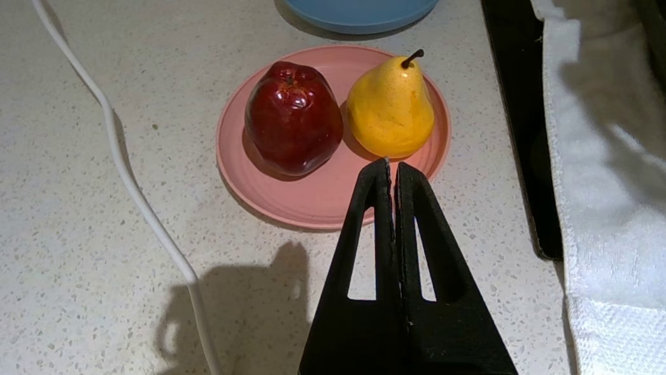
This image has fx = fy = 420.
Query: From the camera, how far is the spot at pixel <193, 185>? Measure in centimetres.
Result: The distance from the camera to the spot at pixel <193, 185> is 35 centimetres.
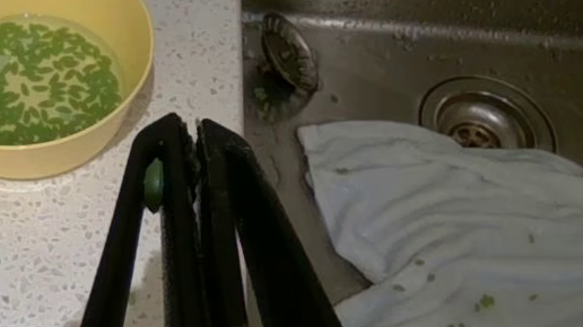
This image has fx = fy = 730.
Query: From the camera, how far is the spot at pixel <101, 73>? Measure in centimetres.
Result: The distance from the camera to the spot at pixel <101, 73> is 32 centimetres.
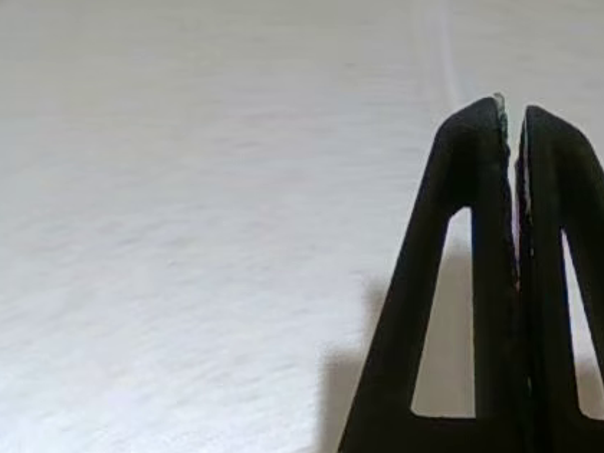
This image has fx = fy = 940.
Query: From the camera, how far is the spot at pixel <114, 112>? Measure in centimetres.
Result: The distance from the camera to the spot at pixel <114, 112> is 59 centimetres.
